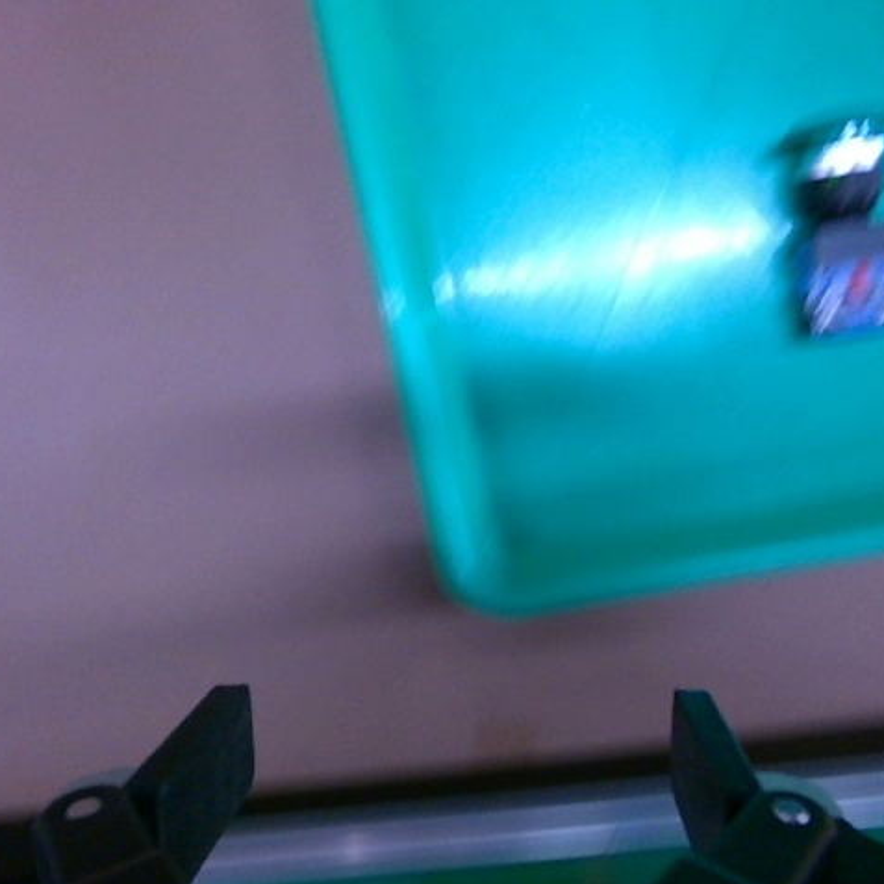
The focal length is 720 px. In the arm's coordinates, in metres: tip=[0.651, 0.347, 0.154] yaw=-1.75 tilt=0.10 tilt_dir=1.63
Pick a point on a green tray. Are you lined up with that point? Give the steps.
Green tray: pixel (475, 556)
Going straight down, the gripper lands at: (520, 536)
Gap right in the image ~ -0.018 m
Gap up in the image ~ -0.004 m
Image right, in the arm's axes = (cos(yaw), sin(yaw)) = (cos(-1.75), sin(-1.75)) = (-0.178, -0.984)
Image up, in the arm's axes = (-sin(yaw), cos(yaw)) = (0.984, -0.178)
Move = gap right * image right + gap up * image up = -0.018 * (-0.178, -0.984) + (-0.004) * (0.984, -0.178) = (-0.001, 0.018) m
Target = tip + move = (0.651, 0.347) + (-0.001, 0.018) = (0.650, 0.365) m
Distance to move = sqrt((-0.001)**2 + 0.018**2) = 0.018 m
Lined up (within 0.02 m)? 0.018 < 0.02, so yes
